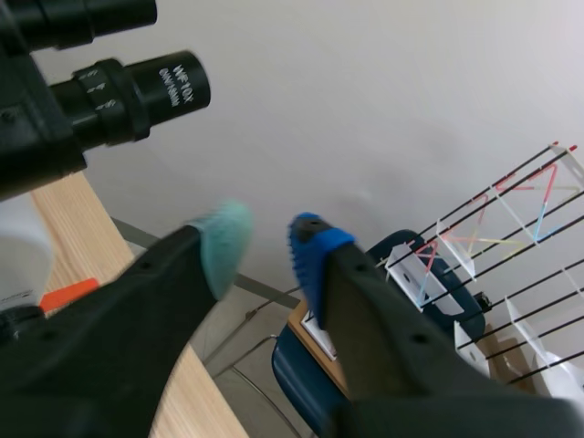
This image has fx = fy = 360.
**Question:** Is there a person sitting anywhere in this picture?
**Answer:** No, nobody can be seen in it.

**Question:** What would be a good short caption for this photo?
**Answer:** Tilted gripper view beside a microscope

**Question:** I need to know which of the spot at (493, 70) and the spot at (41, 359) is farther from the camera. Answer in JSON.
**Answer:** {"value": "spot at (493, 70)"}

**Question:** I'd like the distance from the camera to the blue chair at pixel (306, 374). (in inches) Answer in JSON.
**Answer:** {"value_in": 40.2}

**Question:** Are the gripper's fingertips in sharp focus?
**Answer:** No, they're quite blurry

